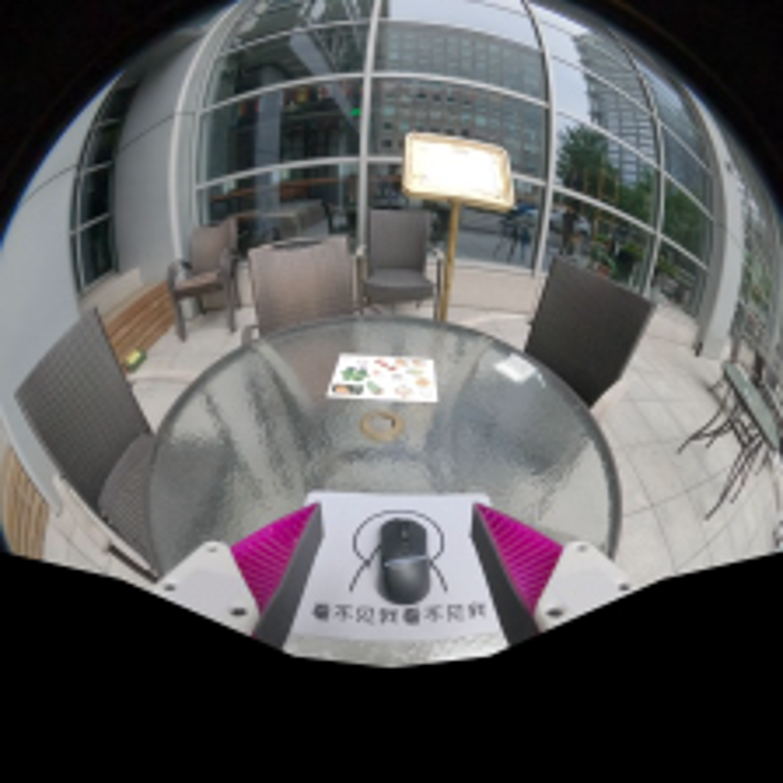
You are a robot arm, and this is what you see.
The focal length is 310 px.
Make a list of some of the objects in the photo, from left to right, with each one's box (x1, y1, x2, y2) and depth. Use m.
brown wicker chair: [168, 217, 238, 343]; 2.399 m
brown wicker chair: [241, 234, 357, 343]; 1.333 m
white printed paper: [290, 493, 503, 643]; 0.296 m
colorful sticker sheet: [329, 353, 437, 402]; 0.646 m
brown wicker chair: [360, 210, 440, 311]; 2.426 m
black computer mouse: [381, 517, 430, 605]; 0.325 m
gold sign stand: [402, 133, 514, 322]; 0.916 m
brown wicker chair: [524, 259, 654, 405]; 1.069 m

